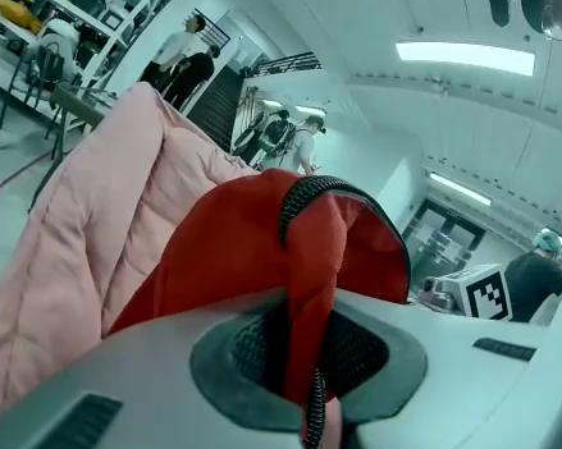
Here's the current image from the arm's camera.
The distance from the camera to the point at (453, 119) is 1.87 metres.
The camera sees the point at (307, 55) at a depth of 3.36 metres.
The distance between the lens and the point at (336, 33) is 1.90 metres.
